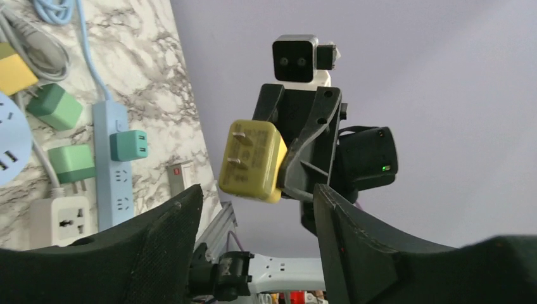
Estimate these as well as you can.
Operator: Drag the teal plug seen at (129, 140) horizontally toward the nearest side edge of the frame. Which of its sides is at the front, left or right?
Robot: Left.
Operator: In a selfie-style mirrored version of this photo, is the teal plug on the right side?
Robot: Yes.
